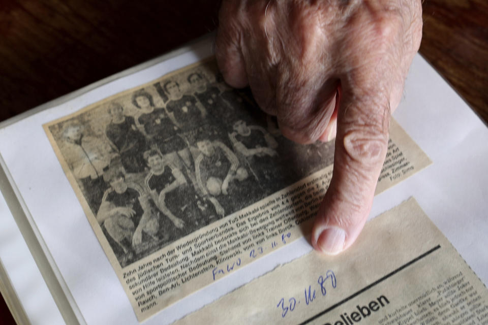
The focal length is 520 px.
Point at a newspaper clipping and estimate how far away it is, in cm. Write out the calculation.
Position in the image: (196, 181)
Edges: (71, 184), (428, 162)
Apparent span = √((428 - 71)² + (184 - 162)²) = 358 px
Physical span ≈ 14.5 cm
Depth = focal length · physical span / apparent span = 520 · 14.5 / 358 = 21.1 cm
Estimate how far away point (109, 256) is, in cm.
19.5
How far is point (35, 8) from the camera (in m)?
0.25
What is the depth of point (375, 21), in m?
0.19
